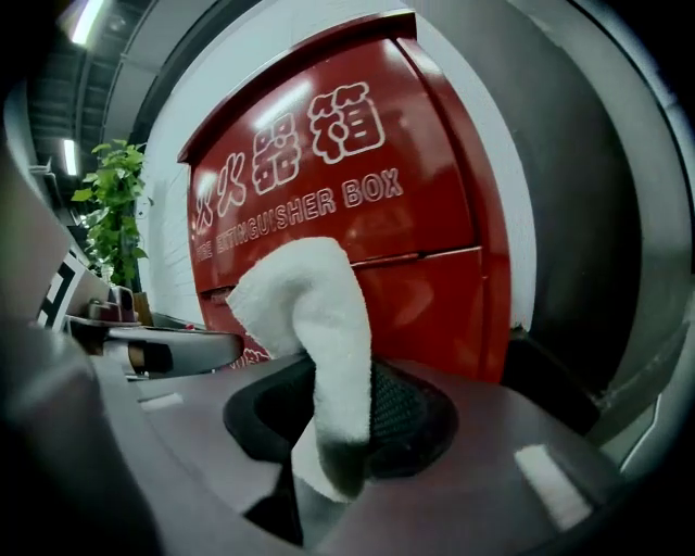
Are the camera and the white cloth at [310, 316] separated by more than 20 centimeters? Answer yes or no.
=> No
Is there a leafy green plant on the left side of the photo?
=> Yes, there is a leafy green plant on the left.
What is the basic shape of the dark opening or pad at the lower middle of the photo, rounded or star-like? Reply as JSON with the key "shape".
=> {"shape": "rounded"}
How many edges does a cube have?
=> A cube has twelve edges.
Estimate how far from the lens the spot at pixel [328, 354] is. Answer in centimeters.
=> 8 centimeters
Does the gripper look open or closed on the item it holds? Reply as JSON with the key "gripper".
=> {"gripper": "closed"}
